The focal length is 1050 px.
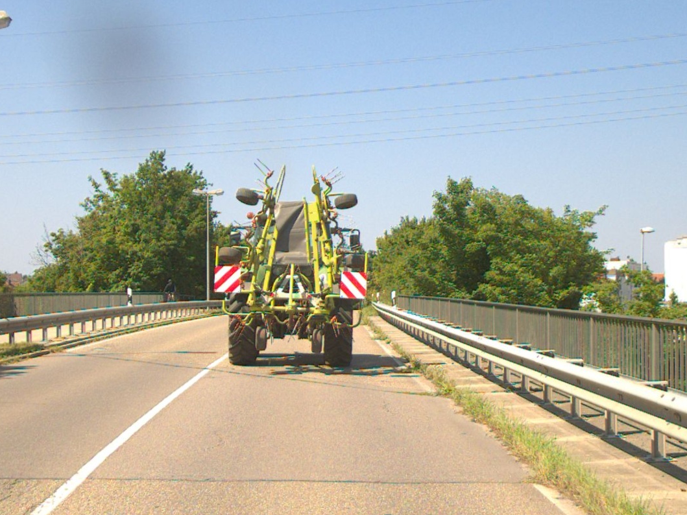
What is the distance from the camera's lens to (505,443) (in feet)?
32.8

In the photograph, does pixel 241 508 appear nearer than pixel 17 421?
Yes

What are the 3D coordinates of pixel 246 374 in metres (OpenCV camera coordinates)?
(-1.63, 1.87, 17.46)

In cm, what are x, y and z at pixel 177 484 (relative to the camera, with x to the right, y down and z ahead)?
(-128, 168, 804)

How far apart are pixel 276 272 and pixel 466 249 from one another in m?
24.8

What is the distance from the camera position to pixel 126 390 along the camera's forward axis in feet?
48.5

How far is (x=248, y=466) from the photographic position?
883 cm

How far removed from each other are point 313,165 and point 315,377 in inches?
134

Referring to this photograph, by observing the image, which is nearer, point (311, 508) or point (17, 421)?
point (311, 508)

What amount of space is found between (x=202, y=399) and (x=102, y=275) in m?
52.3

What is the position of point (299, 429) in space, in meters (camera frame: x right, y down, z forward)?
(-0.47, 1.72, 11.00)

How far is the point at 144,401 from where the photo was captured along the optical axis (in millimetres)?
13394

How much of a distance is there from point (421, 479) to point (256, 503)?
157 centimetres

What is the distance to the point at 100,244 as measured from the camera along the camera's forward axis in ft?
211

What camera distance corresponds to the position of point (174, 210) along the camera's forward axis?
240 ft

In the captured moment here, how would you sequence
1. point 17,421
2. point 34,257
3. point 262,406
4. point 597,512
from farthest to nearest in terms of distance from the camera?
point 34,257 > point 262,406 > point 17,421 > point 597,512

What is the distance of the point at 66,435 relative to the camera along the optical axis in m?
10.4

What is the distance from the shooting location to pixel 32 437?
1027 centimetres

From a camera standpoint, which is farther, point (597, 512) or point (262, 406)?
point (262, 406)

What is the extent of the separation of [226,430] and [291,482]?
2.89 meters

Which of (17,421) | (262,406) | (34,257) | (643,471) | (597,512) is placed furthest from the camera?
(34,257)

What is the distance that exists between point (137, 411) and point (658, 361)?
5.97 m

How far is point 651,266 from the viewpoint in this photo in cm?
3837
